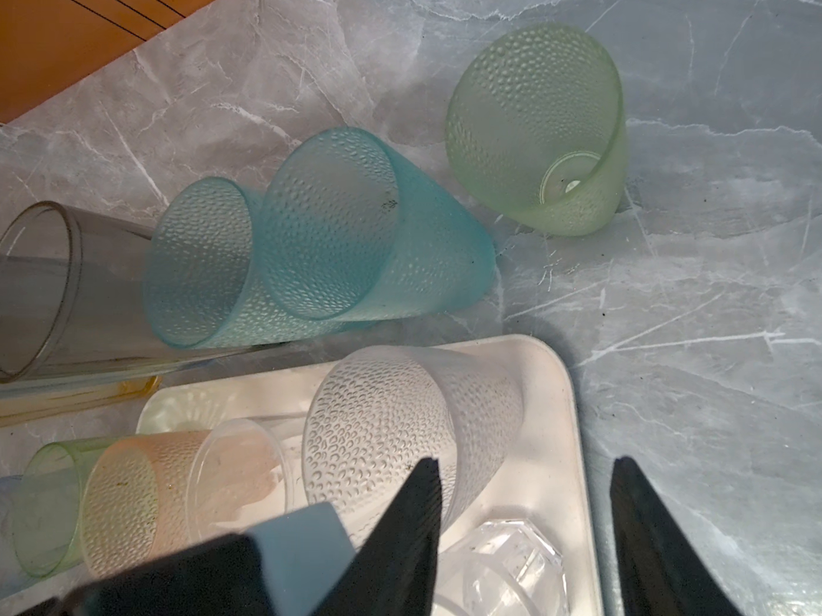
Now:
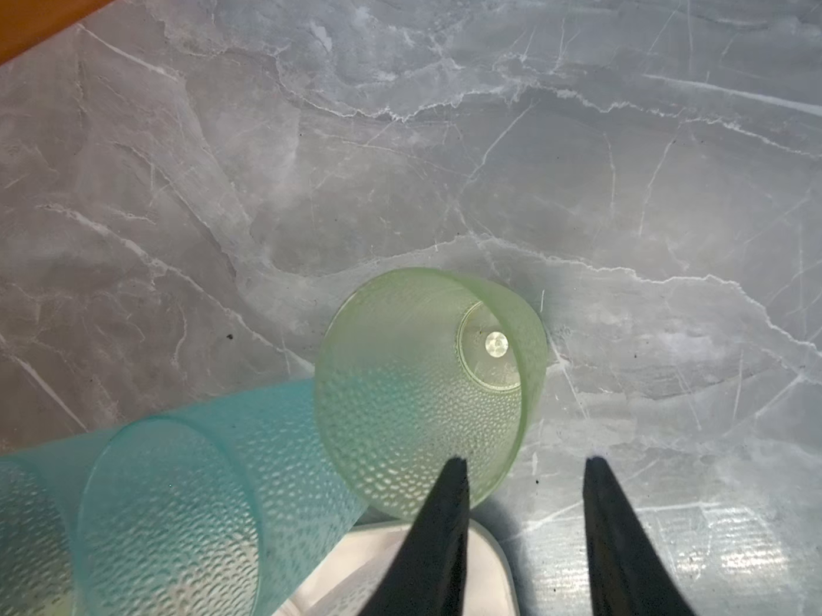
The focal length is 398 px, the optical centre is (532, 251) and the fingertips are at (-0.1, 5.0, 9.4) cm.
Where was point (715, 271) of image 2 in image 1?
[786, 122]
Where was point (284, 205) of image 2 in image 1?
[403, 91]
